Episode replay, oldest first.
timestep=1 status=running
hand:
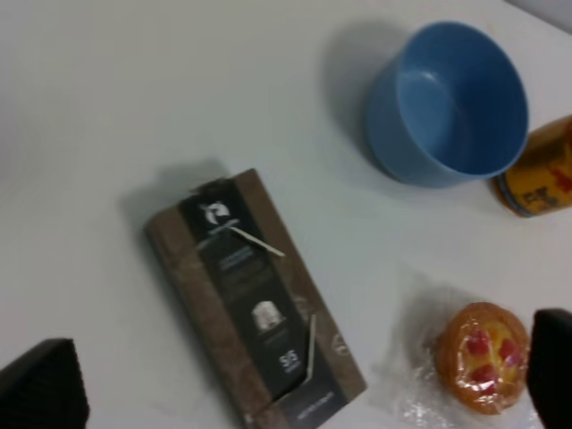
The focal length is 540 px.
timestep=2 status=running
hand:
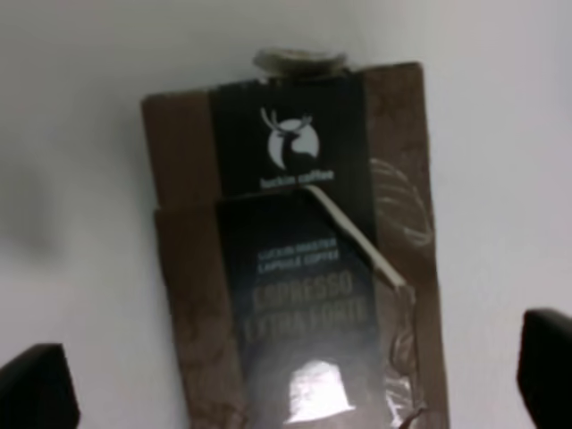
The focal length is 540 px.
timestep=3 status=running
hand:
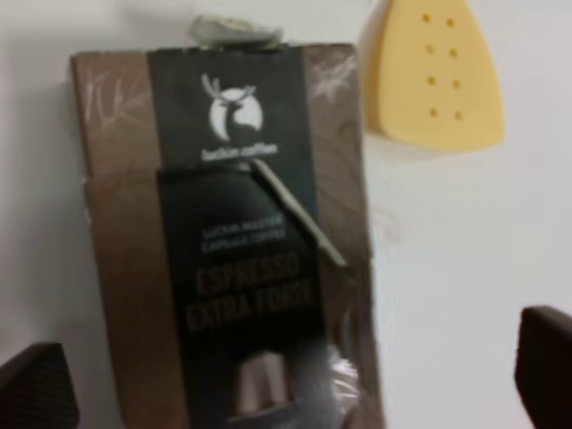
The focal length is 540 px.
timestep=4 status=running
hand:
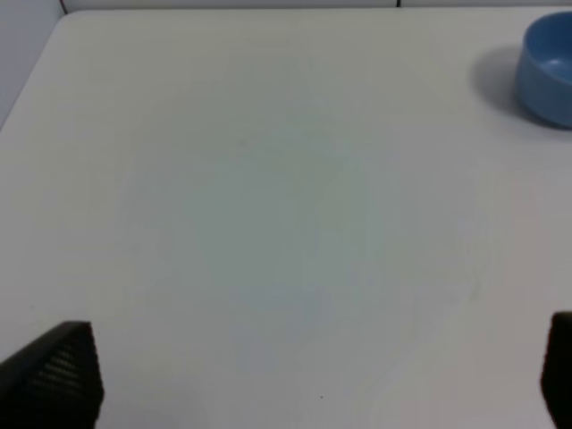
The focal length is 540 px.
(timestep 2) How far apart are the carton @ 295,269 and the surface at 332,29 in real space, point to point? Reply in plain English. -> 6.2 cm or so.
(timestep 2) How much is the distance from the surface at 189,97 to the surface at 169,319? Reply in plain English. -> Close to 6.0 cm.
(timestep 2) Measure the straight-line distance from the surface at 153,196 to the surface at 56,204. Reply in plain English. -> Approximately 2.3 cm.
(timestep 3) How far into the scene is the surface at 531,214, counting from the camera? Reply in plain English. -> I'd say 28.5 cm.
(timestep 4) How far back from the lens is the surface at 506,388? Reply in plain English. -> About 34.5 cm from the camera.
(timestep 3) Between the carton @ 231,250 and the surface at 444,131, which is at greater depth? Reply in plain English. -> The surface at 444,131 is further away.
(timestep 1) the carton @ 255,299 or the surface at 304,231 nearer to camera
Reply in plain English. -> The carton @ 255,299 is closer.
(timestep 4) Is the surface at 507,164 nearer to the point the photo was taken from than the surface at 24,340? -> No.
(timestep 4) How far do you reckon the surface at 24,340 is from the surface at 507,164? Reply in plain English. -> They're about 40.1 cm apart.
